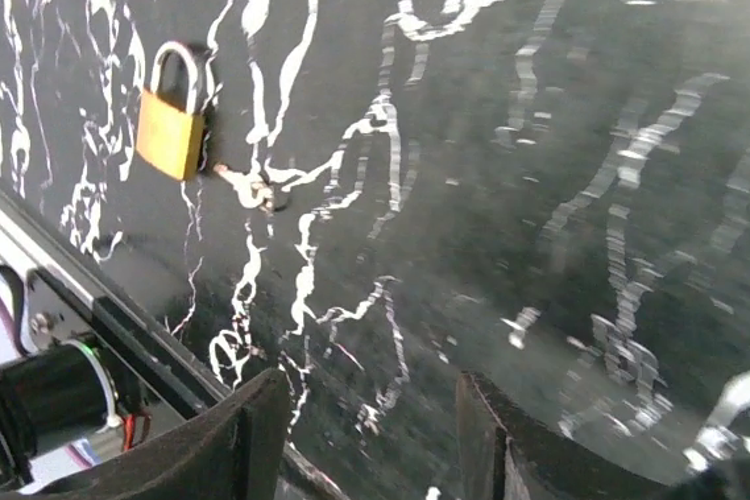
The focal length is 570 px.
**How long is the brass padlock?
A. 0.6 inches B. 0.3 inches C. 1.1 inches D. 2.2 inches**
D. 2.2 inches

